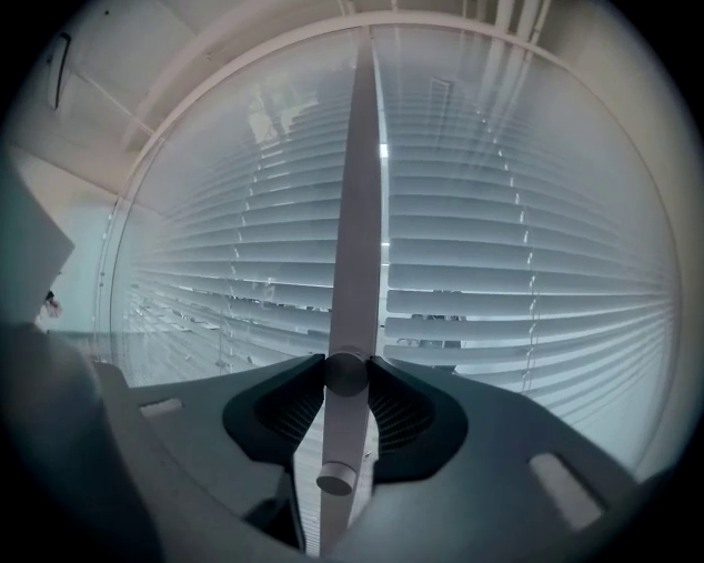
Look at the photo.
- Depth ordering question: the spot at (454,290) in front of the spot @ (343,374) relative to the camera?
- No.
- What distance is there between the spot at (454,290) and the spot at (312,334) (cm)?
- 13.5 cm.
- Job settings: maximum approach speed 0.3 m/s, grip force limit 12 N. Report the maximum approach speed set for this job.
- 0.3 m/s
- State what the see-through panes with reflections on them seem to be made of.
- Clear glass
- Depth-wise, which is further back, the spot at (297,259) or the spot at (203,340)?
- The spot at (203,340).
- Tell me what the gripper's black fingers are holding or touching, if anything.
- A round grey knob
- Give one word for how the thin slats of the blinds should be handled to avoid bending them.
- Gently
- The spot at (464,278) from the spot @ (343,374), distance (cm)?
- 12.3 cm.
